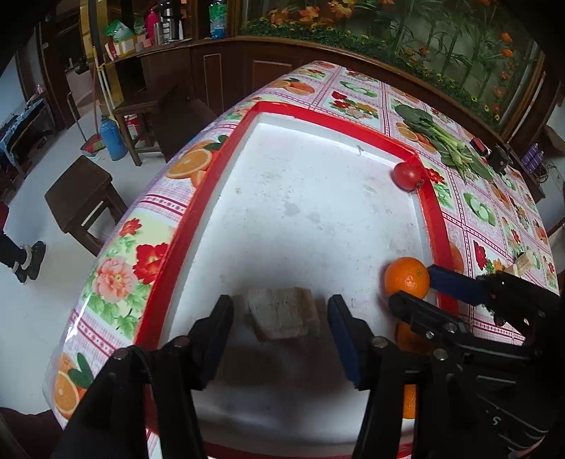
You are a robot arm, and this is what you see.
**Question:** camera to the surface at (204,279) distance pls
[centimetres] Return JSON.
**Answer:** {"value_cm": 13.8}

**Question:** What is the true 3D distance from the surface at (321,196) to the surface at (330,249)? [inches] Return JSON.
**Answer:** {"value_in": 2.0}

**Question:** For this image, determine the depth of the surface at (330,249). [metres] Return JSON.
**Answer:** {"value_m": 0.159}

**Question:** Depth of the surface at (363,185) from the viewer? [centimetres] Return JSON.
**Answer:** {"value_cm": 19.9}

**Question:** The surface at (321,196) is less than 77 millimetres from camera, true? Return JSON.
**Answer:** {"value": false}

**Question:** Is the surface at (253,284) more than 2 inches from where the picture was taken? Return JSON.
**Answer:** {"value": true}

